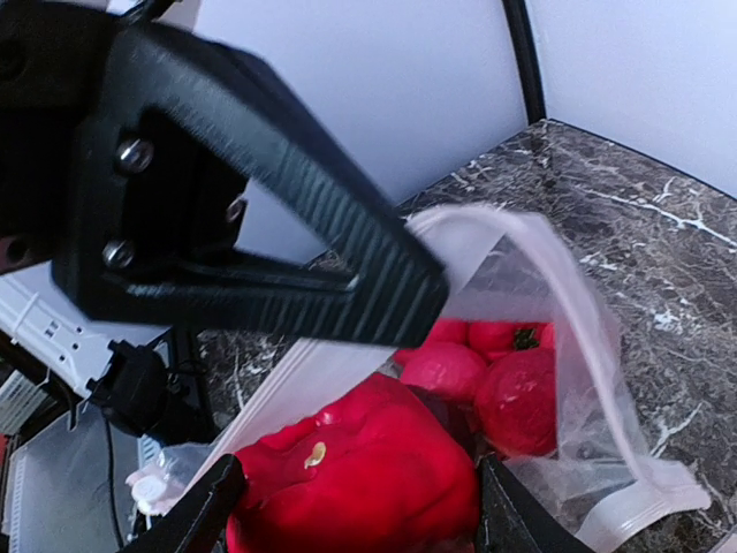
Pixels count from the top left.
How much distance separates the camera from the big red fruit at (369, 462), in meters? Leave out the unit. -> 0.082
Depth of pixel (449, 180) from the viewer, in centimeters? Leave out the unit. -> 59.3
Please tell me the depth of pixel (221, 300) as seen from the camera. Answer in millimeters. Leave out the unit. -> 73
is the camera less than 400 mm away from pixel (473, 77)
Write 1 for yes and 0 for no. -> 0
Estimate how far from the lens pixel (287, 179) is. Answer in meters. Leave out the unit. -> 0.063
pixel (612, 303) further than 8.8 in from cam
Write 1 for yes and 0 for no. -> 1
